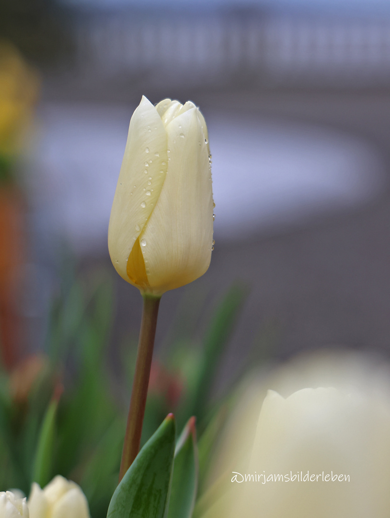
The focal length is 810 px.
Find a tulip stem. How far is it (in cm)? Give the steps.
Pixel: (141, 383)
Endpoints: (120, 479), (153, 296)
Size in the image = √((153 − 120)² + (479 − 296)²) = 186 px
True size ≈ 5.6 cm
Depth = focal length × true size ÷ size in the image = 810 × 5.6 ÷ 186 = 24.4 cm
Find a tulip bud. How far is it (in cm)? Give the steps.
Pixel: (164, 199)
Endpoints: (156, 294), (170, 100)
Size in the image = √((170 − 156)² + (294 − 100)²) = 195 px
True size ≈ 5.8 cm
Depth = focal length × true size ÷ size in the image = 810 × 5.8 ÷ 195 = 24.1 cm
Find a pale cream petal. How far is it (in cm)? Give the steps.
Pixel: (137, 183)
Endpoints: (120, 276), (153, 106)
Size in the image = √((153 − 120)² + (276 − 106)²) = 173 px
True size ≈ 5.1 cm
Depth = focal length × true size ÷ size in the image = 810 × 5.1 ÷ 173 = 23.9 cm
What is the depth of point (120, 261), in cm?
24.6
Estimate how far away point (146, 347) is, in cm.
24.7
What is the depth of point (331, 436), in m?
0.204
